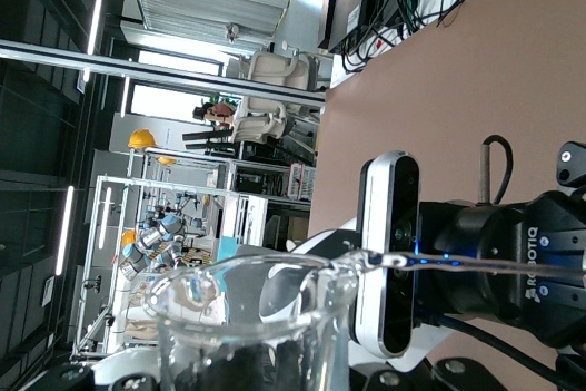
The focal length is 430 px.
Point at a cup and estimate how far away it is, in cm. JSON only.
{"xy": [255, 334], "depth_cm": 9.3}
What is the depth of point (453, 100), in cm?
65.5
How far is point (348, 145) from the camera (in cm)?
109.4
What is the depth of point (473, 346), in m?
0.536
